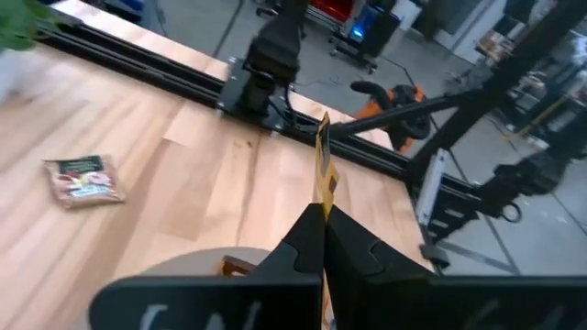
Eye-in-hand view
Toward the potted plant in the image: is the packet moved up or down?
Up.

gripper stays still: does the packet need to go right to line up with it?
Yes.

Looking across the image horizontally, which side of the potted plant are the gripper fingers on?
Right.

